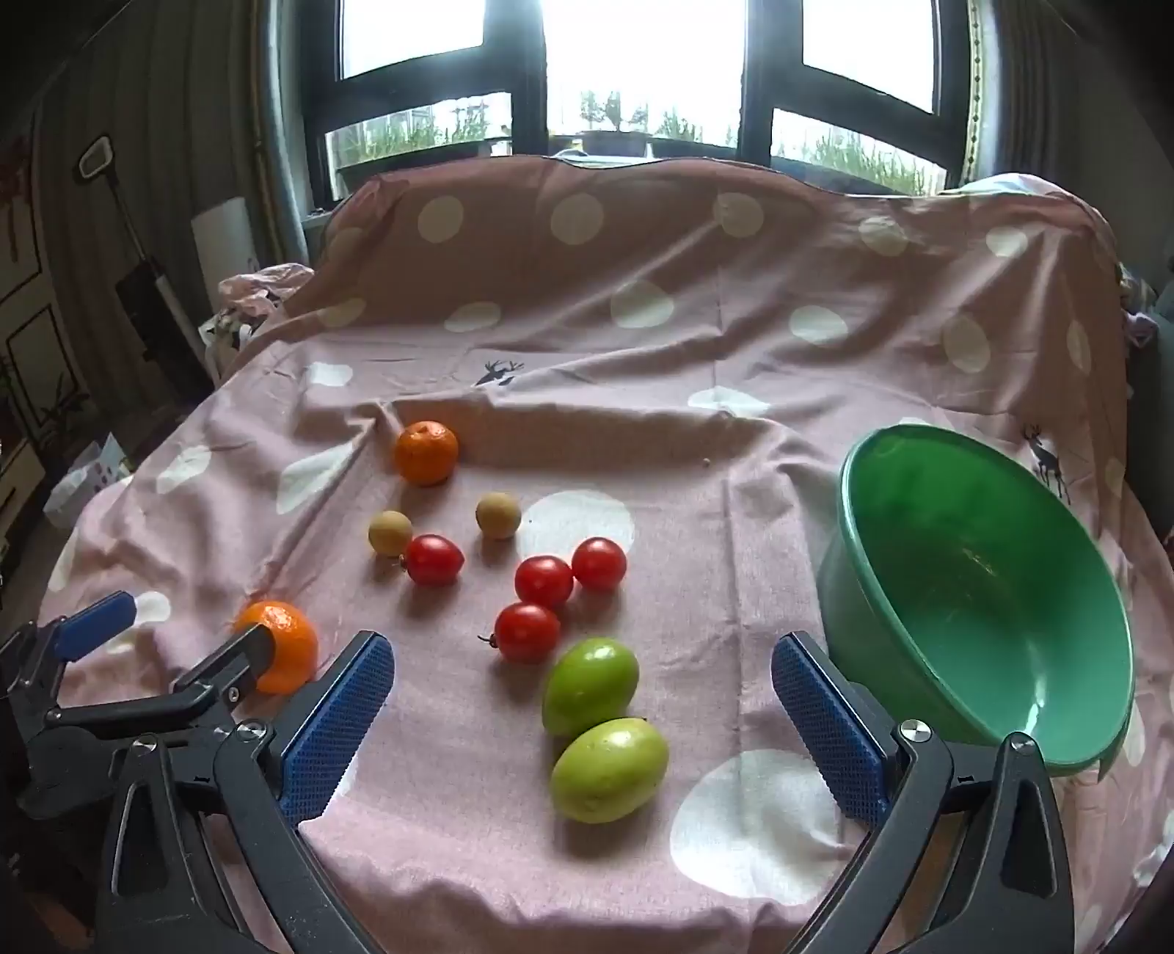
Question: Can you estimate how wide the red tomato seen at (x=596, y=564) actually is in cm?
Answer: 2.7

Question: What is the distance between the camera and the green plastic bowl in cm?
Answer: 20.5

Question: For the red tomato seen at (x=596, y=564) and the spotted cloth, which is farther from the camera?
Answer: spotted cloth

